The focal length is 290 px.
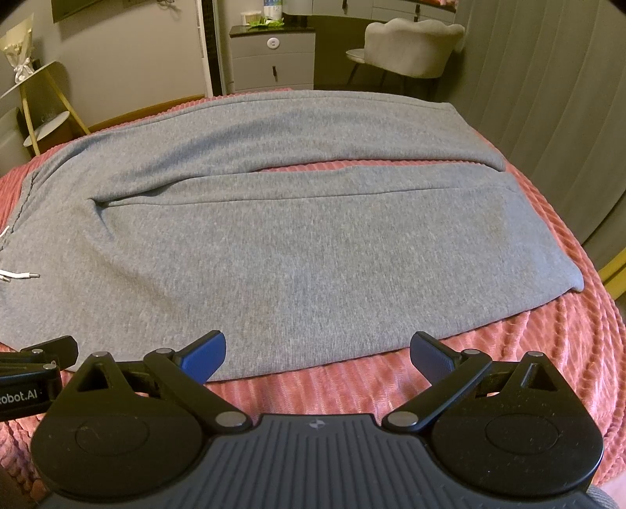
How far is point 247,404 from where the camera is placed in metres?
0.19

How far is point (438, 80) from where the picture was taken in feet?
4.30

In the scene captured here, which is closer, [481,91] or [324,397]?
[324,397]

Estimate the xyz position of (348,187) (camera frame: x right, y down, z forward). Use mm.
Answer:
(34, -92, 328)

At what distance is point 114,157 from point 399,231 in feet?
1.52

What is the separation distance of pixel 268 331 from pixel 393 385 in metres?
0.10

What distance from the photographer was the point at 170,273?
0.845 ft

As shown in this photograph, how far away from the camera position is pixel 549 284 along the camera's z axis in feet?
0.82

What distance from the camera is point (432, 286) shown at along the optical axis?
0.25 m

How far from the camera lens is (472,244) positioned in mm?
281

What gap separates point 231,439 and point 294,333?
17.5 cm

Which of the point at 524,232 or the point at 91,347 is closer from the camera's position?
the point at 91,347

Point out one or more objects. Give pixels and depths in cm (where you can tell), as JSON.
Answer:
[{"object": "pants", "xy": [293, 266], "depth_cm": 26.7}, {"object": "blanket", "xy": [508, 352], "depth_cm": 20.7}, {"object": "pale armchair", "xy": [410, 49], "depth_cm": 94.7}, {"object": "grey curtain", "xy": [548, 97]}, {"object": "grey cabinet", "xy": [274, 58], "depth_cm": 111.0}]

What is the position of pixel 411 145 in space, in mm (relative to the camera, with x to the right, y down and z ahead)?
(138, -179, 392)

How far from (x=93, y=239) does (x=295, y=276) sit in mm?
246

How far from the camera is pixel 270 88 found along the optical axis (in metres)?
1.23

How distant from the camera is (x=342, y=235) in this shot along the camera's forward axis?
29.0cm

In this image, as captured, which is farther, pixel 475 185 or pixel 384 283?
pixel 475 185
